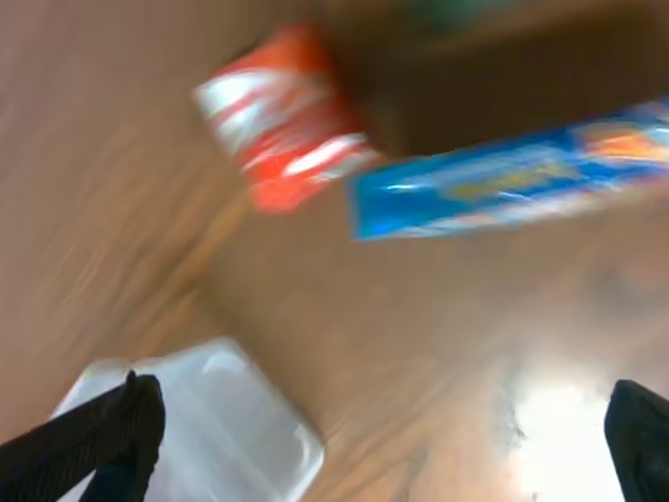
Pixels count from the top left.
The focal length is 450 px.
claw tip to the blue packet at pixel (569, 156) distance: 10 cm
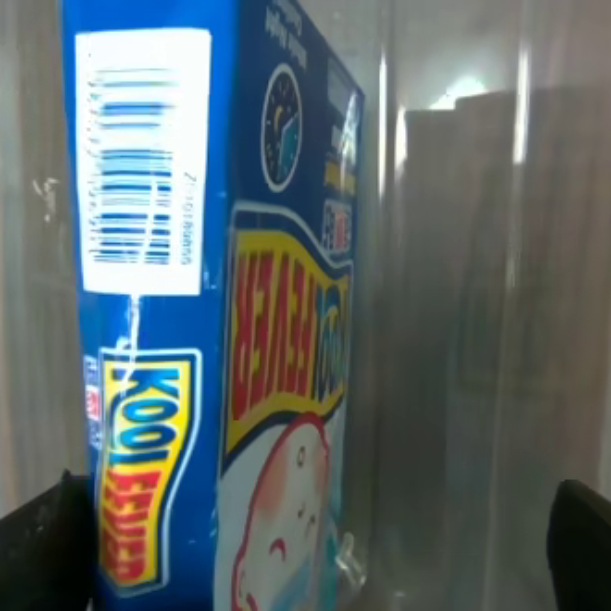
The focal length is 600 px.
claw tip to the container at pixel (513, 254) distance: 15 cm
